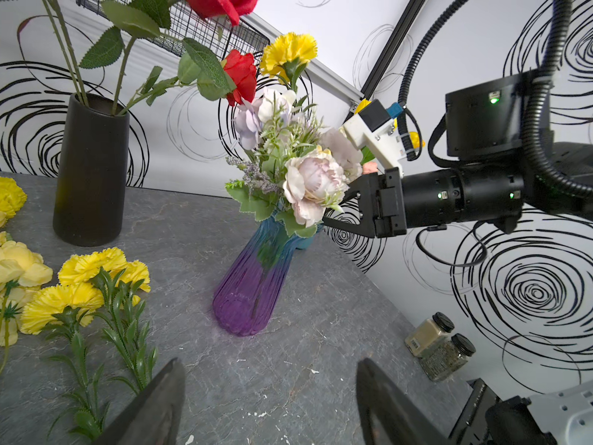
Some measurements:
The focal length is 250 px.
The smaller yellow carnation at (80,295) sideways from the fingers: how far? Reply in plain English.
Answer: 23.1 centimeters to the left or so.
What distance along the pointing axis separates the jaws from the smaller yellow carnation at (80,295)? Reply in plain English.
Answer: The smaller yellow carnation at (80,295) is 16.9 centimeters ahead.
